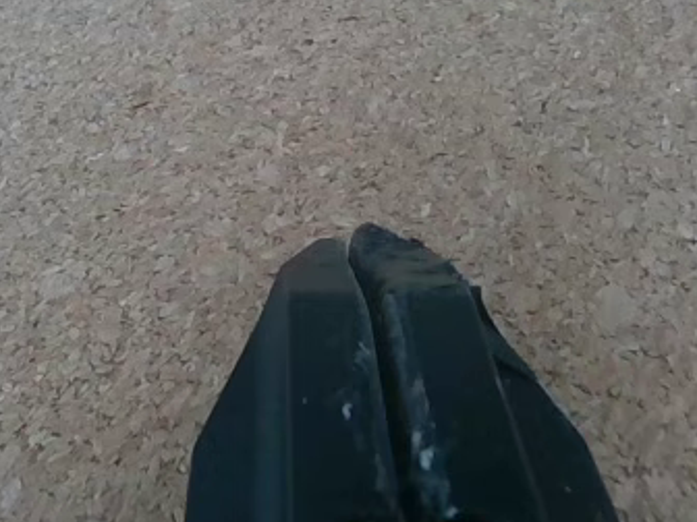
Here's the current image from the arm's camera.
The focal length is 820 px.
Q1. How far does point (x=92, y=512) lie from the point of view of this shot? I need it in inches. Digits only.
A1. 3.6

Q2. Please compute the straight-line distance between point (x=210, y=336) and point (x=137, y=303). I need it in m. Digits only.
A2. 0.012

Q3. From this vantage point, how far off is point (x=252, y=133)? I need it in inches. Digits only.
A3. 5.0

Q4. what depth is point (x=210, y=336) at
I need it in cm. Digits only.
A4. 10.4

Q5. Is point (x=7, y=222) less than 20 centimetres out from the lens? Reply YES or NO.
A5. YES

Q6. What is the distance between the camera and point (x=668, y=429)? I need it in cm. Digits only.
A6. 9.4

